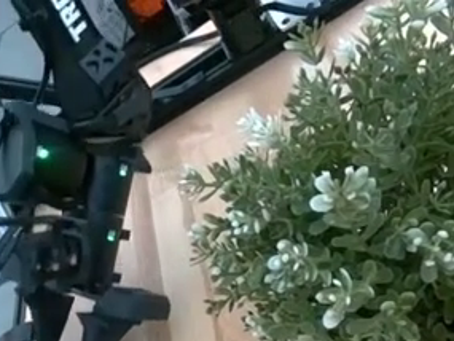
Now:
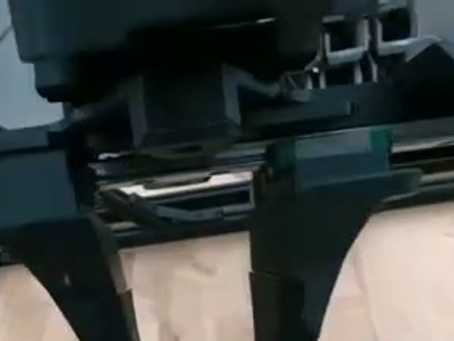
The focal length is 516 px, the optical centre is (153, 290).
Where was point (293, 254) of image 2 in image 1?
moved
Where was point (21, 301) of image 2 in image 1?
hidden
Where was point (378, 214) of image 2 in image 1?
[345, 13]
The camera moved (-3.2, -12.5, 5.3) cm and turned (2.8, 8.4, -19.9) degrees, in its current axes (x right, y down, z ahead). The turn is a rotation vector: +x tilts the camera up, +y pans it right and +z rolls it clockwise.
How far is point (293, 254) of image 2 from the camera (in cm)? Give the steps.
In image 1: it moved, so can't triangulate
Depth by eye ~ 12.8 cm
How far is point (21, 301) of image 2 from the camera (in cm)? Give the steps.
In image 1: hidden, so can't triangulate
Depth by eye ~ 61.2 cm
